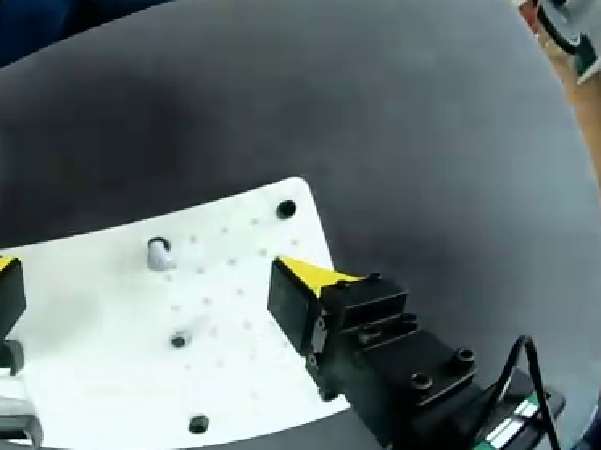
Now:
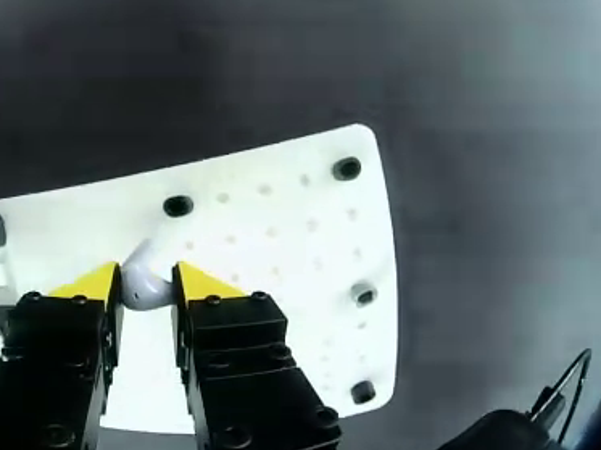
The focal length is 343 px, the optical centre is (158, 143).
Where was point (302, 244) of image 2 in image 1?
[256, 269]
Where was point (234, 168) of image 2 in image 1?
[199, 215]
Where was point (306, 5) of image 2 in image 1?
[252, 90]
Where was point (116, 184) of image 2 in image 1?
[107, 233]
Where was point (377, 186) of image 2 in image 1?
[313, 221]
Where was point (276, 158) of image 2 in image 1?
[231, 206]
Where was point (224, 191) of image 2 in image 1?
[192, 234]
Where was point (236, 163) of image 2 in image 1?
[200, 212]
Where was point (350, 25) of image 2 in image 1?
[286, 102]
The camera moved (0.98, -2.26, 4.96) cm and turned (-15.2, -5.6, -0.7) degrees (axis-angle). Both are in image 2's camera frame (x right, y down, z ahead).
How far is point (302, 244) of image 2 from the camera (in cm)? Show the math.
In image 1: (256, 269)
Lens distortion: too large to triangulate
Depth by eye ~ 14.5 cm
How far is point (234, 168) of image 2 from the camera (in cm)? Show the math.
In image 1: (199, 215)
Lens distortion: small
Without the rotation = (199, 215) rotated by (15.2, 5.6, 0.7) degrees = (232, 124)
Parallax in y = 124 - 168 = -44 px
Pixels from centre = 124 - 143 = -19 px
Depth = (focal length * move down - pixels from centre * move ahead) / parallax = (343 * (-2.26) - (-19) * 4.96) / (-44) = (-775.18 - (-94.24)) / (-44) = -680.94 / (-44) = 15.5 cm
